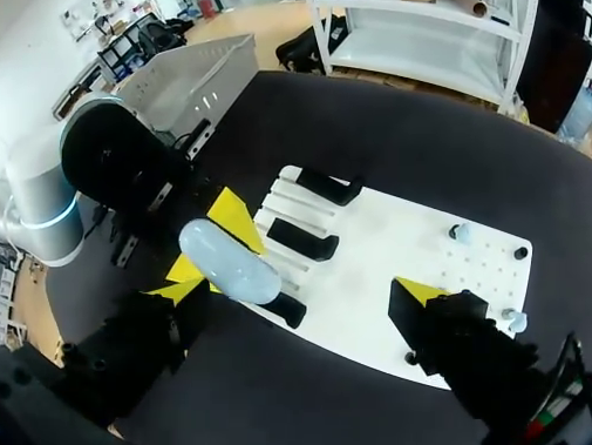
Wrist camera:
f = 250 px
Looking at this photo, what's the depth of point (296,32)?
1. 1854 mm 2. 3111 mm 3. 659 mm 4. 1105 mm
1.
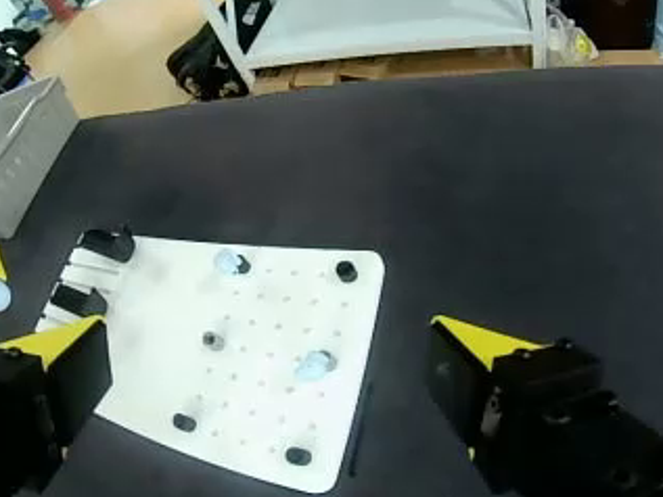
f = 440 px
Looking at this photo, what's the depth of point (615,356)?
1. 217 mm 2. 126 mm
1.
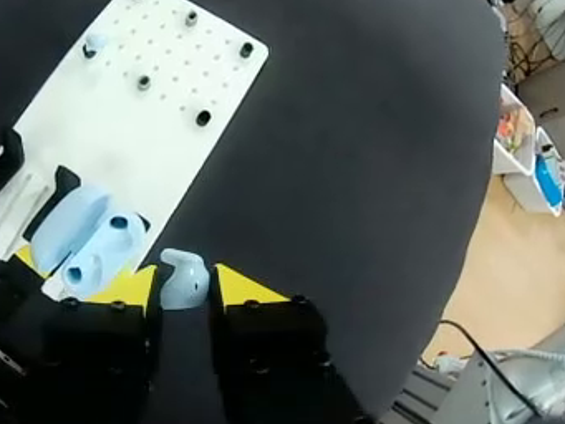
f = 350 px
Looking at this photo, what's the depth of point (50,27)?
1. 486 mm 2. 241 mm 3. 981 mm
2.
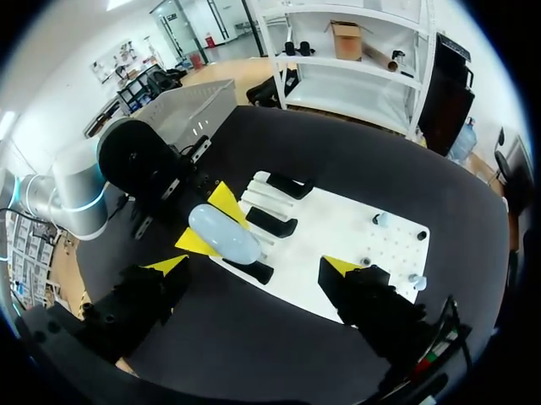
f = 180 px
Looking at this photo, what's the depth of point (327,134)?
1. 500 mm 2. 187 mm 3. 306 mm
3.
